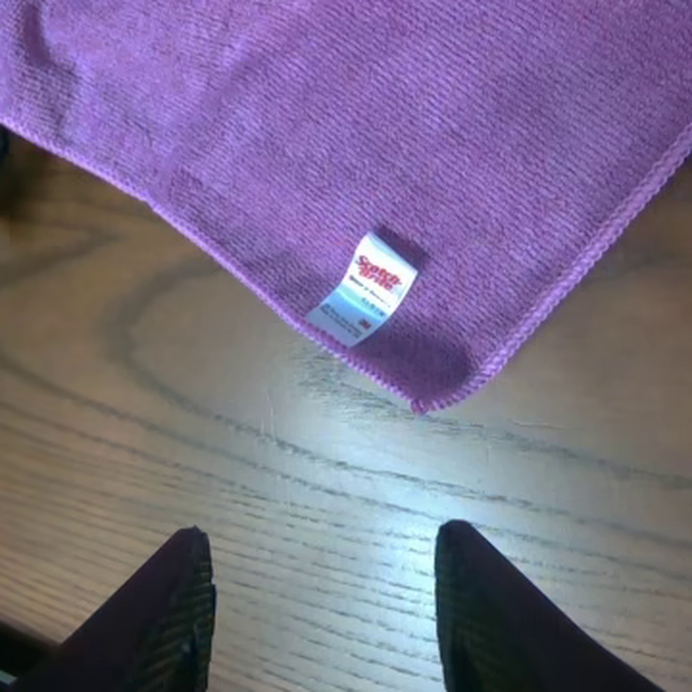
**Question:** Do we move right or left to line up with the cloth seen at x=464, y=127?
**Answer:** right

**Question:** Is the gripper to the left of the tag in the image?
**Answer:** yep

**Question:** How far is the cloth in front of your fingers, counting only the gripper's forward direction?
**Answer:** 0.13 m

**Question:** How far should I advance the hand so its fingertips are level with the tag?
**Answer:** 0.12 m

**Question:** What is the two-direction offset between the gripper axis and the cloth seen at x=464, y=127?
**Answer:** right by 0.05 m; up by 0.05 m

